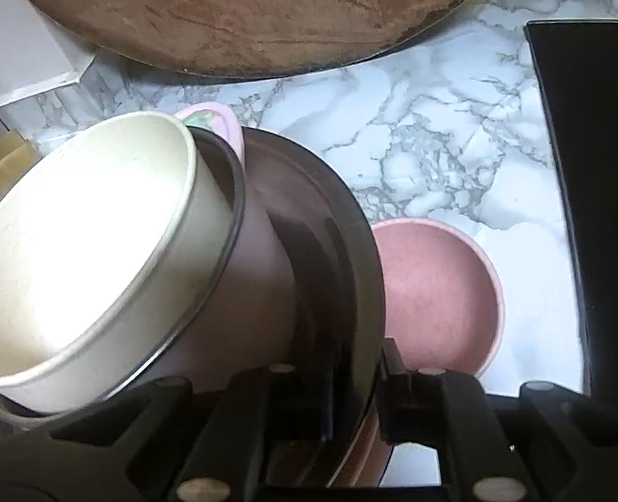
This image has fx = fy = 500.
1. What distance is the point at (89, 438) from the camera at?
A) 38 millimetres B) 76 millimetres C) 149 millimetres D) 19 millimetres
B
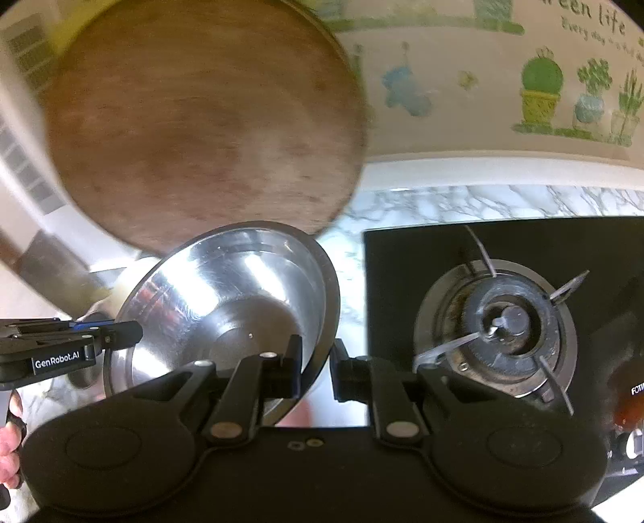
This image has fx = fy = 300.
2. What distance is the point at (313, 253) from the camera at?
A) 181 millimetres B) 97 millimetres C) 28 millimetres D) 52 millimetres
A
